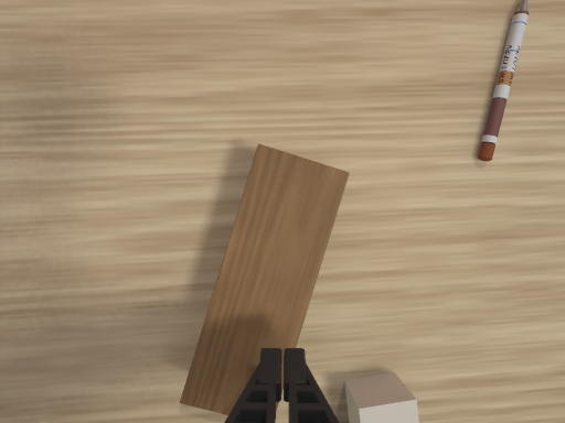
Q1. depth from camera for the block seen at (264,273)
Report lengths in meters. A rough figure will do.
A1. approximately 0.18 m

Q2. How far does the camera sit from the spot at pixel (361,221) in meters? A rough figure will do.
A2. approximately 0.22 m

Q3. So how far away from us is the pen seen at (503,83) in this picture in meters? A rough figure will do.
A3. approximately 0.22 m

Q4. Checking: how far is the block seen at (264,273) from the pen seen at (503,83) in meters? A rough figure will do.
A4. approximately 0.17 m

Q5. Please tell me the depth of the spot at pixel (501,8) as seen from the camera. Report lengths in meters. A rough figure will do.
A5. approximately 0.22 m

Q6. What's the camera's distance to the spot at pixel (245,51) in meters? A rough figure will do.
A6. approximately 0.21 m

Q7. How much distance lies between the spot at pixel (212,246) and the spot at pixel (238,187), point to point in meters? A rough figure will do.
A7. approximately 0.04 m

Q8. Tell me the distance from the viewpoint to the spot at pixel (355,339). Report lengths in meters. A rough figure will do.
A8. approximately 0.22 m

